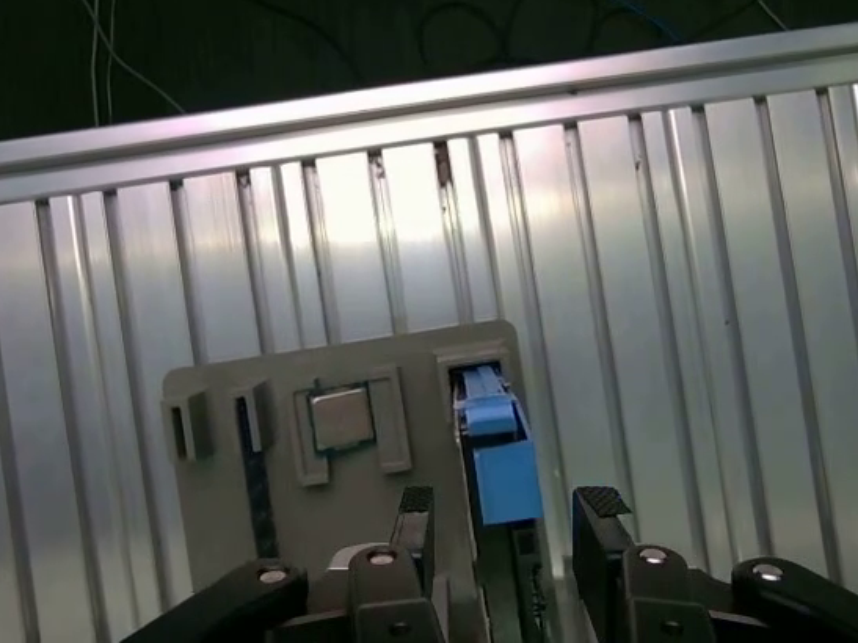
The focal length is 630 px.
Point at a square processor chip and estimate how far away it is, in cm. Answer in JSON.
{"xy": [342, 419], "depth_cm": 35.3}
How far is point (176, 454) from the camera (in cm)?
33.7
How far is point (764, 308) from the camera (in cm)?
38.1
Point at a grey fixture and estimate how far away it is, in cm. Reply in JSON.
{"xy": [212, 519], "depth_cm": 35.7}
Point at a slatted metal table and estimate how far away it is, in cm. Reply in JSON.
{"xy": [722, 284], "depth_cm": 38.3}
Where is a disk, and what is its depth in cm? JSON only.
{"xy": [505, 475], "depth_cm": 21.3}
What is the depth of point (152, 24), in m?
1.20
